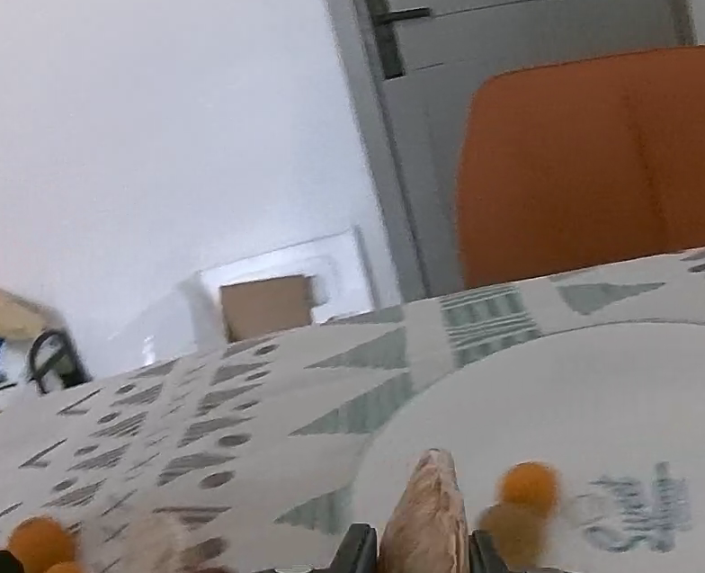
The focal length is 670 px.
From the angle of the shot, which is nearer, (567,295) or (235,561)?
(235,561)

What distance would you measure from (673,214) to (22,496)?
0.721 m

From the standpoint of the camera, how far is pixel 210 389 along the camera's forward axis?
48.8 cm

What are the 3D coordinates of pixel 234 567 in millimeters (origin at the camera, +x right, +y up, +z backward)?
(-56, -124, -280)

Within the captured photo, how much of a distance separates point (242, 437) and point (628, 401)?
223mm

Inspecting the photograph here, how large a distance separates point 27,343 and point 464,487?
1.817 meters

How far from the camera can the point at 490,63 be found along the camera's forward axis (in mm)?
1603

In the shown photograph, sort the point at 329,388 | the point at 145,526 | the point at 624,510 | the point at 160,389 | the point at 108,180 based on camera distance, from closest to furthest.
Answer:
the point at 624,510
the point at 145,526
the point at 329,388
the point at 160,389
the point at 108,180

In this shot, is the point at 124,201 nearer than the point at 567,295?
No

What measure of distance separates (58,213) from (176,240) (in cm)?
39.0

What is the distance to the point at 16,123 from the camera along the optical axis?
177.0 cm

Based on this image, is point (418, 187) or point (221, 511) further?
point (418, 187)

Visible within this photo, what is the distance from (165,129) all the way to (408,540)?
1774 mm

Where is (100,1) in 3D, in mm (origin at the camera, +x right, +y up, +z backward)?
(-703, 800, -1647)

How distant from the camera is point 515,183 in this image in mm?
708

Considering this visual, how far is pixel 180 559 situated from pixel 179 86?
162.6cm

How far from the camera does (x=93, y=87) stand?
1.725 metres

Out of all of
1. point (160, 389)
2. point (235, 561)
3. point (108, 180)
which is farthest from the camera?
point (108, 180)

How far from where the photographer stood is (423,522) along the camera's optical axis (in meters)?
0.124

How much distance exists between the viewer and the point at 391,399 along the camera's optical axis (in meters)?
0.388

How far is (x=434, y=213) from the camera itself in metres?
1.737

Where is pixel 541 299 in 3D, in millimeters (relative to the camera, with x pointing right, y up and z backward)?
(137, -8, -474)

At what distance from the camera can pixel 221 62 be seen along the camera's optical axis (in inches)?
66.07
